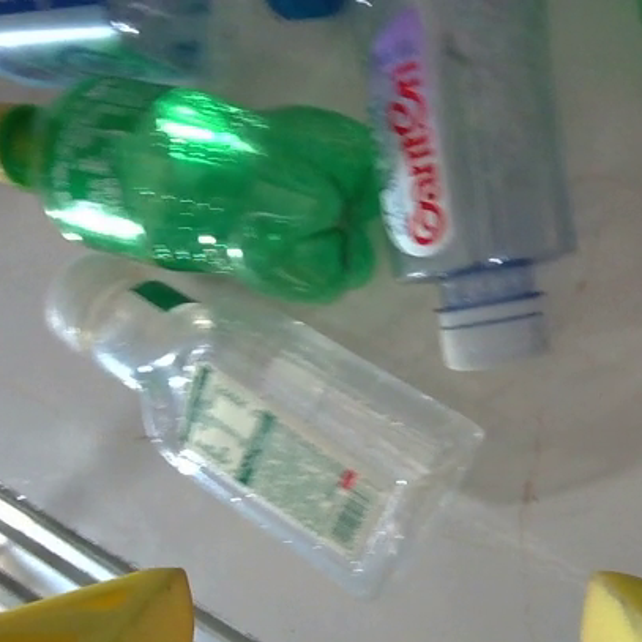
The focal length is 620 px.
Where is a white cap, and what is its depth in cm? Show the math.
Pixel: (492, 319)
Opposite edges: (441, 326), (542, 307)
Size in the image = √((542 − 441)² + (326 − 307)²) = 103 px
Physical size ≈ 3.0 cm
Depth = focal length × physical size / size in the image = 620 × 3.0 / 103 = 18.1 cm
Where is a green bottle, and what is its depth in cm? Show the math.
Pixel: (180, 180)
Opposite edges: (161, 265), (187, 91)
Size in the image = √((187 − 161)² + (265 − 91)²) = 176 px
Physical size ≈ 5.6 cm
Depth = focal length × physical size / size in the image = 620 × 5.6 / 176 = 19.7 cm
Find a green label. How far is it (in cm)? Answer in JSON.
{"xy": [232, 432], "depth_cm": 19.1}
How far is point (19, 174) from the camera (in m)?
0.23
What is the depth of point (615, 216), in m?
0.20
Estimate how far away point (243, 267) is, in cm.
19.5
